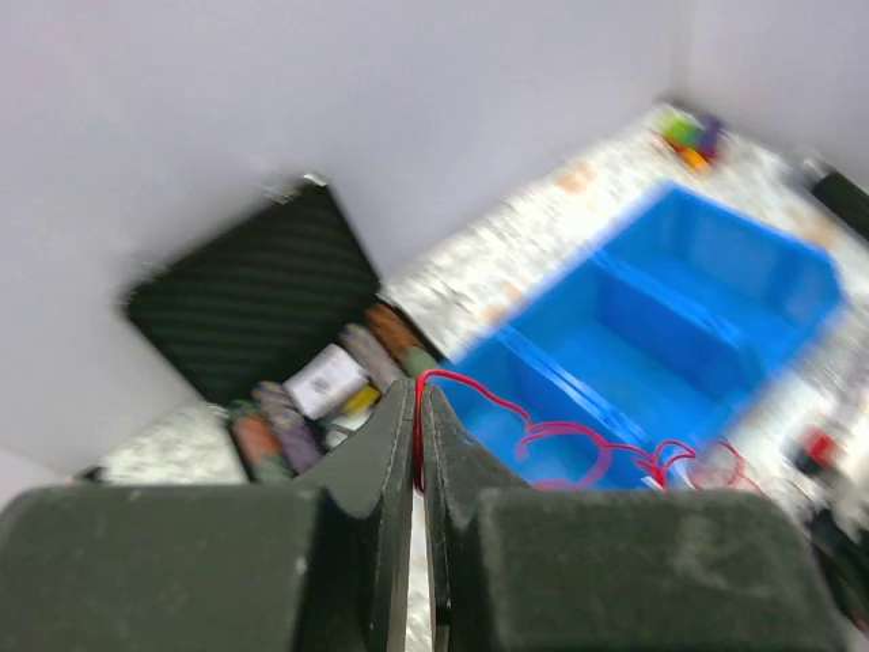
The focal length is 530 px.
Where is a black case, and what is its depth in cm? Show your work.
Position in the image: (239, 313)
Edges: (167, 359), (354, 239)
Size in the image = √((354 − 167)² + (359 − 239)²) = 222 px
Real size ≈ 29.3 cm
Depth = focal length × real size ÷ size in the image = 530 × 29.3 ÷ 222 = 70.0 cm
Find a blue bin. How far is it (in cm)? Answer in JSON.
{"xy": [649, 345], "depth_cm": 65.1}
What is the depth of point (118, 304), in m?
0.629
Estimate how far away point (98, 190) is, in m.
0.582
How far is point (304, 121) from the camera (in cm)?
65.3
